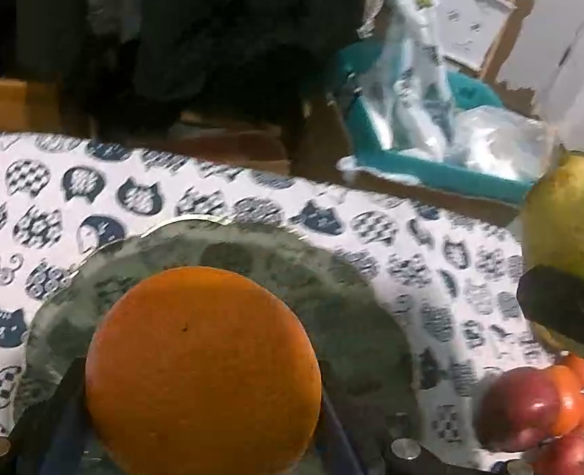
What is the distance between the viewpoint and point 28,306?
0.844 ft

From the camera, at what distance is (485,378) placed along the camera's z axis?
32.9cm

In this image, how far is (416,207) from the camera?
0.401 meters

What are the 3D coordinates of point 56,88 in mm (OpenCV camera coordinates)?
(-391, -266, 602)

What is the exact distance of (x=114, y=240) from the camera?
0.984 feet

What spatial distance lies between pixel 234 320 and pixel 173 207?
259 mm

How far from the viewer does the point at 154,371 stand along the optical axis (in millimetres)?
81

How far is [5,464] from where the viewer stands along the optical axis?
5.5 centimetres

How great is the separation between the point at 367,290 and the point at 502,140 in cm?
46.8

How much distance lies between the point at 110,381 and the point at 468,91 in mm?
847

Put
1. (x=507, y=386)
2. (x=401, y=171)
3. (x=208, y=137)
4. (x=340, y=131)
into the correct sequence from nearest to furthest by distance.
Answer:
(x=507, y=386), (x=401, y=171), (x=340, y=131), (x=208, y=137)

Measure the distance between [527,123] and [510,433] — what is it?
47.3cm

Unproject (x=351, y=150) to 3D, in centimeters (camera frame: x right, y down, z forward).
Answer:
(8.2, -11.6, 55.4)

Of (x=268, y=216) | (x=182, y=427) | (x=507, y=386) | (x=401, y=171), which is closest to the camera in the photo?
(x=182, y=427)

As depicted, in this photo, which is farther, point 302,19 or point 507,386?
point 302,19

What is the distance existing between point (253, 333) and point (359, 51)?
0.651m

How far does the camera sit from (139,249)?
304 mm

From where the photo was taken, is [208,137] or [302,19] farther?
[208,137]

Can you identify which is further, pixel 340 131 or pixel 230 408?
pixel 340 131

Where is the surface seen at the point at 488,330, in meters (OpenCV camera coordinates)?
(0.192, 0.083, 0.362)

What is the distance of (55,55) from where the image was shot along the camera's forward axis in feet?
1.506

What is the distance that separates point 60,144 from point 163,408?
0.319 metres

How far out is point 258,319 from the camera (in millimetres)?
93
